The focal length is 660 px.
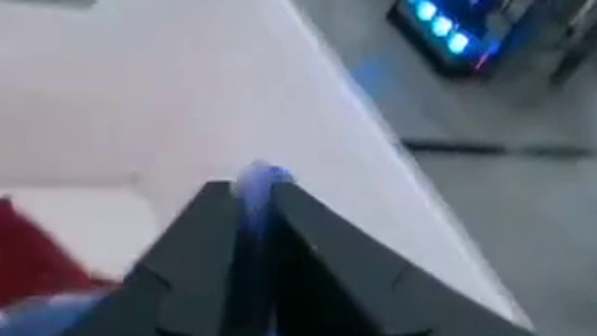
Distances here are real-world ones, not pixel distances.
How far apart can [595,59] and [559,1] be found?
41.10 inches

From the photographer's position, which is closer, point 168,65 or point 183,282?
point 183,282

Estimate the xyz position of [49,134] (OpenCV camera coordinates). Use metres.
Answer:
(-0.177, -0.023, 0.444)

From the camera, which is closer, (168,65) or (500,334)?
(500,334)

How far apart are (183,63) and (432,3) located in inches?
106.13

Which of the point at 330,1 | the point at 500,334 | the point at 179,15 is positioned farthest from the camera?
the point at 330,1

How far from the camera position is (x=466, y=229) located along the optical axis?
2.209 meters

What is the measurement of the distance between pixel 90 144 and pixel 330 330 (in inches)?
16.62

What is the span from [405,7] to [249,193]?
311.1 cm

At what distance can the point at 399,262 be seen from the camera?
8.0 cm

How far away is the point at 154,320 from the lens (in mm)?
62

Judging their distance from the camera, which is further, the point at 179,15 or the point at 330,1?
the point at 330,1

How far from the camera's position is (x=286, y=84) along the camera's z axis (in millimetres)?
409

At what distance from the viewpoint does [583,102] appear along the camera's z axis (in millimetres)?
3405

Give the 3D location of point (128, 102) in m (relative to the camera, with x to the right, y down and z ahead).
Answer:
(-0.121, -0.047, 0.452)

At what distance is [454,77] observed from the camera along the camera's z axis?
9.805 feet

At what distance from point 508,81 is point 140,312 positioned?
3.320 m

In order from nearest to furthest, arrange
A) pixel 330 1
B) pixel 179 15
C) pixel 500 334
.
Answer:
pixel 500 334 < pixel 179 15 < pixel 330 1

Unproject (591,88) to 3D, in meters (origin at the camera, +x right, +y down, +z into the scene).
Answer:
(1.466, -0.419, 3.591)

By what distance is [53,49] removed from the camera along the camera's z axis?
15.56 inches

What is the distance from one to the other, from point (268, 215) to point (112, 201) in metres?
0.424

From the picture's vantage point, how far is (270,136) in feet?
1.382

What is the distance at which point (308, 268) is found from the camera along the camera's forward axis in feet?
0.268
